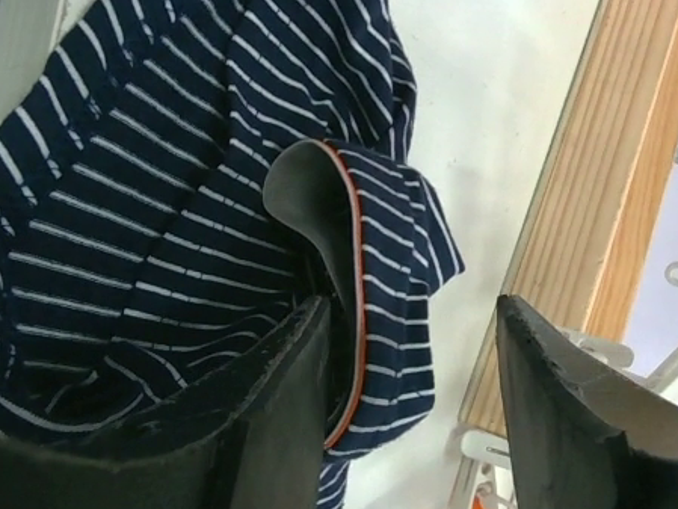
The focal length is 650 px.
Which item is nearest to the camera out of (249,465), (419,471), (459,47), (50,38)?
(249,465)

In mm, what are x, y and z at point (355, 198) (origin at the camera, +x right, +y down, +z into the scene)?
(4, -13, 148)

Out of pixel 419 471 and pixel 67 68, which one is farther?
pixel 419 471

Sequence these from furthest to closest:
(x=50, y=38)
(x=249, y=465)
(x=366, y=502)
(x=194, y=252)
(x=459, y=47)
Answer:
(x=366, y=502) > (x=459, y=47) > (x=194, y=252) > (x=50, y=38) > (x=249, y=465)

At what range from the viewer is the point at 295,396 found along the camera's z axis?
10.0cm

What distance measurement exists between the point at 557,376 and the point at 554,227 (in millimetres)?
314

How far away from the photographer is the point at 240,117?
0.507 feet

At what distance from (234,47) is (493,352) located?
0.28m

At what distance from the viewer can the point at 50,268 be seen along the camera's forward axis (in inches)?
5.13

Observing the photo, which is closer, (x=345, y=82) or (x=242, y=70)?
(x=242, y=70)

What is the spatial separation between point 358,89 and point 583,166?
253mm

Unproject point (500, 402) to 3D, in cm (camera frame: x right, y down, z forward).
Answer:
(9.4, 8.5, 37.1)

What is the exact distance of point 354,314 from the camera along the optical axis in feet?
0.47

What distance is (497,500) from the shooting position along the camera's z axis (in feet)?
1.38

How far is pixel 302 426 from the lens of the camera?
0.10m

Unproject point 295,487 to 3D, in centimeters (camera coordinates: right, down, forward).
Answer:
(-0.6, 3.4, 9.9)

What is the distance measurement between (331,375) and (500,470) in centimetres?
31.8

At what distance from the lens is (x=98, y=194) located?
0.14 m

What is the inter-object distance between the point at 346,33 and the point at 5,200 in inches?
3.62

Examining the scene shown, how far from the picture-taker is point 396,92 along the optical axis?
0.642 ft

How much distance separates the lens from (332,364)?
13.8 centimetres

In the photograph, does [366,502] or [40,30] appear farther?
[366,502]

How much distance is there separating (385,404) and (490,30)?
0.647ft
